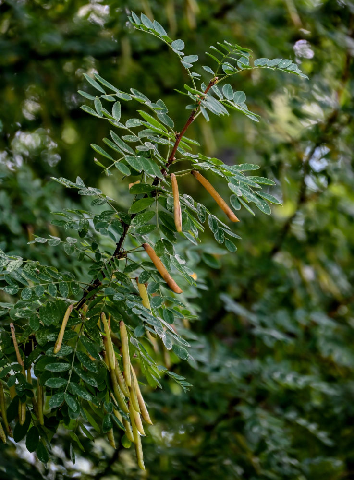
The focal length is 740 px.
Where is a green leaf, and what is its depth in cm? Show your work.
Pixel: (152, 120)
Edges: (137, 110), (166, 131)
Size in pixels = √((166 − 137)² + (131 − 110)²) = 36 px
True size ≈ 2.4 cm
Depth = focal length × true size / size in pixels = 740 × 2.4 / 36 = 49.3 cm
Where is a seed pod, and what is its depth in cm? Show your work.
Pixel: (125, 353)
Edges: (122, 320), (128, 387)
Size in pixels = √((128 − 122)² + (387 − 320)²) = 67 px
True size ≈ 4.4 cm
Depth = focal length × true size / size in pixels = 740 × 4.4 / 67 = 48.6 cm
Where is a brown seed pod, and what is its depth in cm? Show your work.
Pixel: (140, 398)
Edges: (130, 365), (150, 424)
Size in pixels = √((150 − 130)² + (424 − 365)²) = 62 px
True size ≈ 4.2 cm
Depth = focal length × true size / size in pixels = 740 × 4.2 / 62 = 50.1 cm
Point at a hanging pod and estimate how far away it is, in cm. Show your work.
Pixel: (176, 204)
Edges: (173, 173), (179, 231)
Size in pixels = √((179 − 173)² + (231 − 173)²) = 58 px
True size ≈ 3.7 cm
Depth = focal length × true size / size in pixels = 740 × 3.7 / 58 = 47.2 cm
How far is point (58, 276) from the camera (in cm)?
51.2
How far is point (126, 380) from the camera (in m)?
0.485
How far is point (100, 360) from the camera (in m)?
0.502
